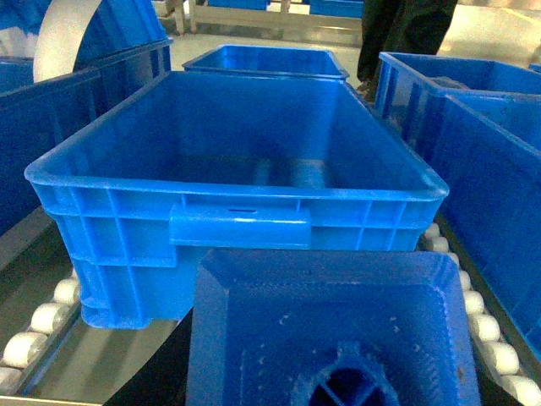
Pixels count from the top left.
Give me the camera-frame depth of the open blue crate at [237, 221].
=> 242 mm
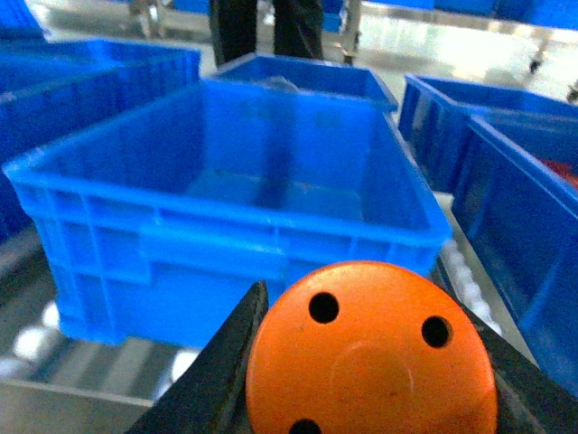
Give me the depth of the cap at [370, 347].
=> 64 mm
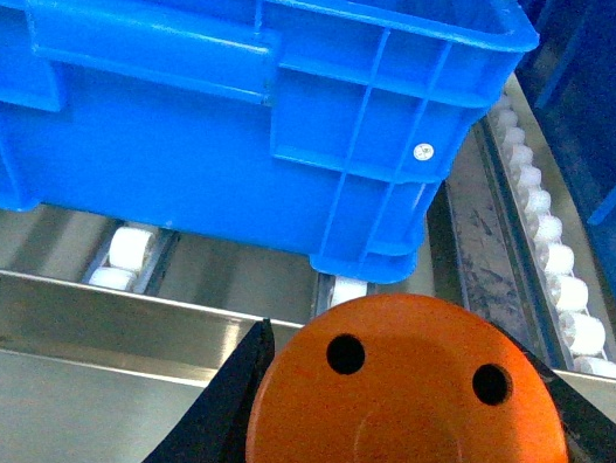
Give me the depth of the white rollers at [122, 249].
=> 299 mm
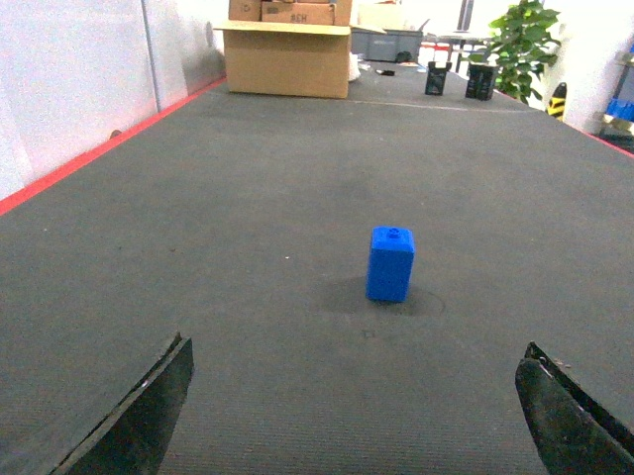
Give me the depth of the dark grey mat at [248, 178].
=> 754 mm
